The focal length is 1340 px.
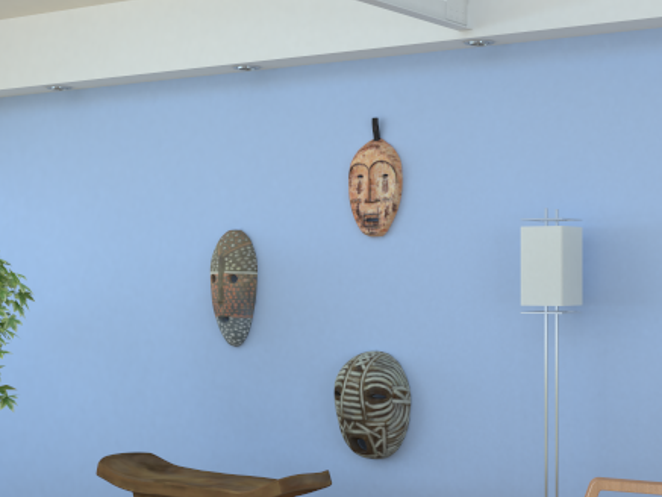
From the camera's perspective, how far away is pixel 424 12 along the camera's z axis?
5.05 m

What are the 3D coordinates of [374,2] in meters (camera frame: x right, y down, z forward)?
(0.16, -0.87, 4.77)

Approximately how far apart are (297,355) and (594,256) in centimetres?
151

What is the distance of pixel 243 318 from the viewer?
20.2ft

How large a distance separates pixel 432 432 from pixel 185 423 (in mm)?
1377

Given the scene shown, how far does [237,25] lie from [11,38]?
1.46 metres

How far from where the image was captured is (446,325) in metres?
5.56

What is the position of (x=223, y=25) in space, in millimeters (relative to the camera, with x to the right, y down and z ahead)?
(-474, -991, 6038)

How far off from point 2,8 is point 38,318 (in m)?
1.57

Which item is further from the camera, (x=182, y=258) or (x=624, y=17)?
(x=182, y=258)

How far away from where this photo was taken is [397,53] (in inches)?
224

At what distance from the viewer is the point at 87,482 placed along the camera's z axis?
679 centimetres

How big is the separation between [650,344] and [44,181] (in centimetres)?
339

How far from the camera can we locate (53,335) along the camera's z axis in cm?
694

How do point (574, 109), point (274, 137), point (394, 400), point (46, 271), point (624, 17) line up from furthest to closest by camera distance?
point (46, 271) > point (274, 137) > point (394, 400) > point (574, 109) > point (624, 17)

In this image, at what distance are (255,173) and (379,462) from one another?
1.44 meters

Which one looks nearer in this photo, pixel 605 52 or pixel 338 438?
pixel 605 52

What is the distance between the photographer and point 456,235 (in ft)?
18.2

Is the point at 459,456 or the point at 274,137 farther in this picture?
the point at 274,137

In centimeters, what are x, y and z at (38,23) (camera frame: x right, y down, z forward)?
(-143, -110, 674)

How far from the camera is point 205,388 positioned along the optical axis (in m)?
6.34

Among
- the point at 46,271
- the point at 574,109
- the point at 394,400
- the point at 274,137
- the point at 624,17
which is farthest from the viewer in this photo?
the point at 46,271

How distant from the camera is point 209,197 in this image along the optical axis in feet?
20.8
